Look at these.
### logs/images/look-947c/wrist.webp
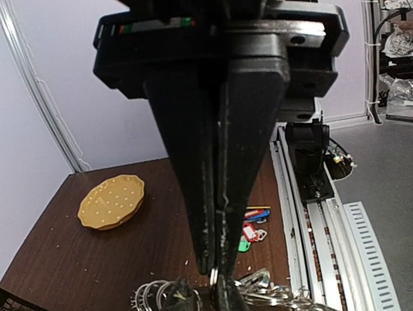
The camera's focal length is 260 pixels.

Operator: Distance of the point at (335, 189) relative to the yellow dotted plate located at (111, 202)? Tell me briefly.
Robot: Straight line: 53.8 centimetres.
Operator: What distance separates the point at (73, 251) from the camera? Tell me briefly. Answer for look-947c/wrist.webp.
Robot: I'd say 53.1 centimetres.
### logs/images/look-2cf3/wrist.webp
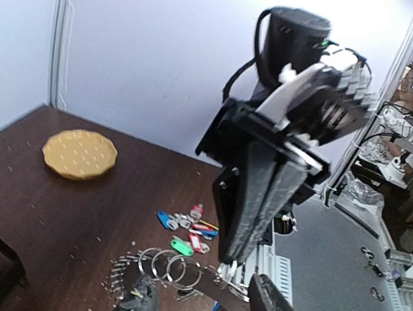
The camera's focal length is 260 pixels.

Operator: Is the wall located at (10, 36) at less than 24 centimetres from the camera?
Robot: no
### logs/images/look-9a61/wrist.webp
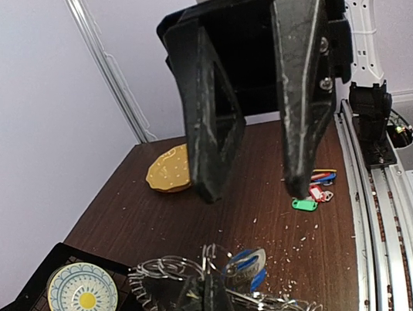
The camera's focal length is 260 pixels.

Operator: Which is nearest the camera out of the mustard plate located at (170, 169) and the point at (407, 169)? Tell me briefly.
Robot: The point at (407, 169) is in front.
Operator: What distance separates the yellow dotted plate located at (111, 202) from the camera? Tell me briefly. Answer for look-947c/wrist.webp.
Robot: Roughly 64.1 centimetres.
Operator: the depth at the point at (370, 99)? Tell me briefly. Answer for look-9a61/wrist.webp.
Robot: Roughly 42.2 centimetres from the viewpoint.
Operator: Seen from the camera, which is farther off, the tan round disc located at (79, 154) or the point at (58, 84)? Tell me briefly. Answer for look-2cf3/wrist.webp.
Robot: The point at (58, 84) is the farther one.
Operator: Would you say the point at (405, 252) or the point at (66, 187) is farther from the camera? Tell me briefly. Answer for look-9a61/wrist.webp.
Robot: Looks like the point at (66, 187).
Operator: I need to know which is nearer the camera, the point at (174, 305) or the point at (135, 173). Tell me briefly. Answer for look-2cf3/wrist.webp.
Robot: I'd say the point at (174, 305).
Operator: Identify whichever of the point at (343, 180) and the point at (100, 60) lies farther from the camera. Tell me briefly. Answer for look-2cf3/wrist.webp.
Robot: The farther one is the point at (343, 180).
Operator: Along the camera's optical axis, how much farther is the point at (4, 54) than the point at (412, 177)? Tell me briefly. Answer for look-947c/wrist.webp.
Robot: By about 17.0 centimetres.
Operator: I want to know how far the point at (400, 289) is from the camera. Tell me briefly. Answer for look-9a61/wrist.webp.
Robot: Looks like 25.6 centimetres.
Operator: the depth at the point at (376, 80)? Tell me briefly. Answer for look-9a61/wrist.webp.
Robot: 39.5 centimetres from the camera.
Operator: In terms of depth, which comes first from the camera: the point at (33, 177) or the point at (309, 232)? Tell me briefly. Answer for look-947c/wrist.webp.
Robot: Going with the point at (309, 232).
